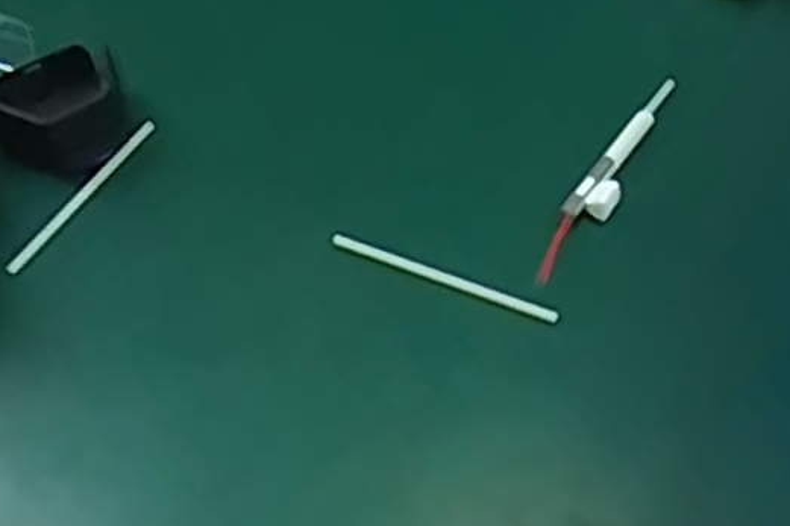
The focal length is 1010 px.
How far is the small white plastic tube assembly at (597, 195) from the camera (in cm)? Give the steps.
Edge pixels: (675, 87), (544, 251)
Actual size: about 5.4 cm
Size in the image = sqrt((675 - 544)^2 + (251 - 87)^2) = 210 px
Depth = focal length * actual size / size in the image = 1010 * 5.4 / 210 = 26.0 cm
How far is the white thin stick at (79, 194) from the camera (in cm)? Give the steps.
Edge pixels: (153, 122), (8, 274)
Actual size: about 5.6 cm
Size in the image = sqrt((153 - 8)^2 + (274 - 122)^2) = 210 px
Depth = focal length * actual size / size in the image = 1010 * 5.6 / 210 = 26.9 cm
